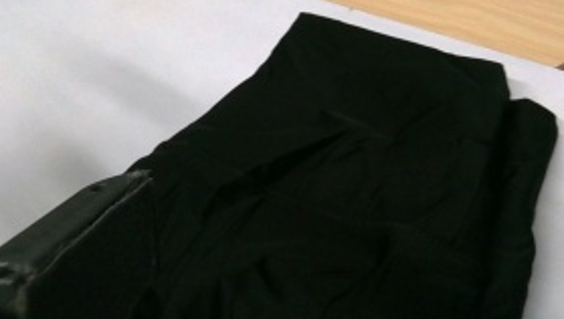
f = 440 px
Operator: What's the range from the camera to the spot at column 328, row 5 (mm)?
Robot: 296 mm.
Operator: How far away does the cloth at pixel column 354, row 192 sit from the point where this was shot (mm)?
Robot: 184 mm.
Operator: The spot at column 57, row 29 — depth (mm)?
Robot: 402 mm.
Operator: how far apart the cloth at pixel column 354, row 192 and the spot at column 65, row 29
Report lengths in mm.
Robot: 328 mm.
Operator: What distance separates the spot at column 134, row 204 from the camera (mm)?
Robot: 77 mm.
Operator: Compute the depth of the spot at column 65, row 29 in camera coordinates. Report lengths in mm.
Robot: 395 mm.
Operator: What is the Euclidean distance between the spot at column 134, row 204 and the spot at column 3, row 156 (mm)?
Robot: 291 mm.
Operator: Find the distance between the spot at column 3, row 156 and the camera. Report lengths in mm.
Robot: 317 mm.
